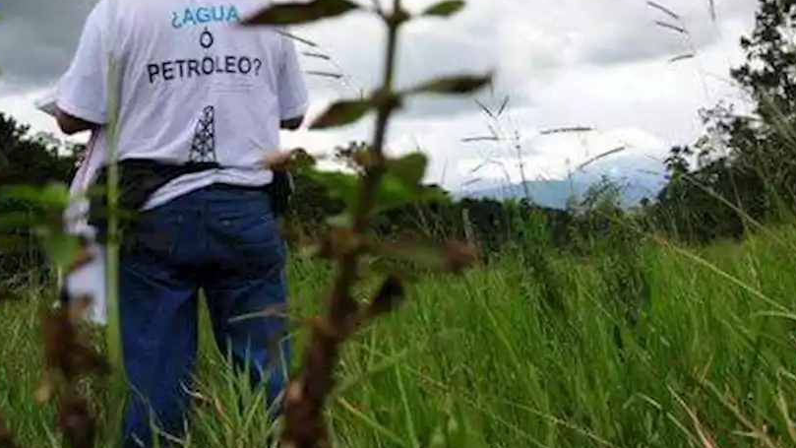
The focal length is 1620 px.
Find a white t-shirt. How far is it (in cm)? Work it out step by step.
Position in the image: (188, 75)
Edge pixels: (92, 9), (279, 138)
Apparent span = √((279 - 92)² + (138 - 9)²) = 227 px
Real span ≈ 52.9 cm
Distance = focal length · real span / apparent span = 1620 · 52.9 / 227 = 377.5 cm
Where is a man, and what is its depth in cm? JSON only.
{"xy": [206, 129], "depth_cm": 377.9}
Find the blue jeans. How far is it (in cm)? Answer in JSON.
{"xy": [169, 312], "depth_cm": 374.6}
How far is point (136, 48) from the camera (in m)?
3.781
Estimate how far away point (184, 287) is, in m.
3.793
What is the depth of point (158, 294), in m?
3.747
